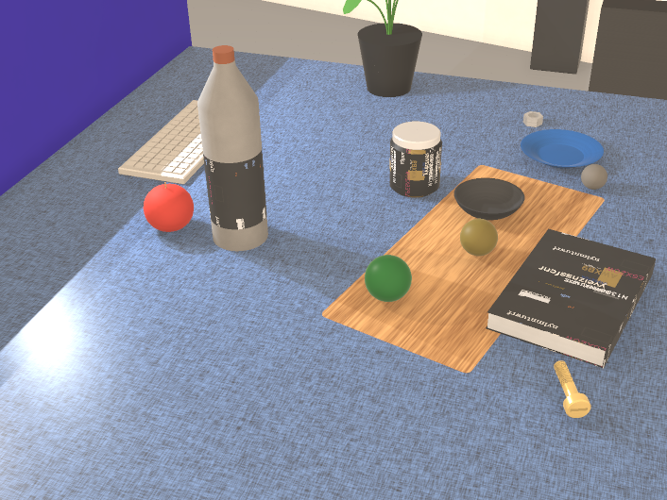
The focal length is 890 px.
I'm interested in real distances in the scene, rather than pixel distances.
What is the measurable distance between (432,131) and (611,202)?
32.0 cm

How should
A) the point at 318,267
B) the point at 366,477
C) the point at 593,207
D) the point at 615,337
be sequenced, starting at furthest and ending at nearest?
the point at 593,207
the point at 318,267
the point at 615,337
the point at 366,477

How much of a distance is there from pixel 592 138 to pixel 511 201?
27.5 centimetres

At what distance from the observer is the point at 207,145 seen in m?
1.287

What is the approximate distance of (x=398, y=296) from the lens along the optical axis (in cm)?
123.2

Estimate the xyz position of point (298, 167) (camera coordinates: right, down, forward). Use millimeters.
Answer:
(-64, -149, 1593)

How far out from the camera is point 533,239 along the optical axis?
138.6 centimetres

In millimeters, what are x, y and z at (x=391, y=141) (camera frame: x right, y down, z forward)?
(97, -180, 1478)

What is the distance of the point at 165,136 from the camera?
1.674 metres

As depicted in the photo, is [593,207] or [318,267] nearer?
[318,267]

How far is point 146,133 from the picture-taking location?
1.718m

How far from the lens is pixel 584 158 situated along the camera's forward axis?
1.588 metres

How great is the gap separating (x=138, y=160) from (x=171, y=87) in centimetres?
36.1

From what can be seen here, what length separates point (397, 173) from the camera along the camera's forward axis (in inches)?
58.31

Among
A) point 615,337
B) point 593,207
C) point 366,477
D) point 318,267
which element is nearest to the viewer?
point 366,477

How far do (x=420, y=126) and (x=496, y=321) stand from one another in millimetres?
425

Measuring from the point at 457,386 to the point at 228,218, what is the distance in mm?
447

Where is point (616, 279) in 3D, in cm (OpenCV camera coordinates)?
(39.7, 4.2, 124.5)

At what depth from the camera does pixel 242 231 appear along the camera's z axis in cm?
135.5

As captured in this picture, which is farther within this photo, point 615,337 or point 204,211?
point 204,211

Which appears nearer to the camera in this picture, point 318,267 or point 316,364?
point 316,364

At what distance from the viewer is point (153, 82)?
1.921 meters

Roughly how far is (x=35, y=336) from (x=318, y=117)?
770 mm
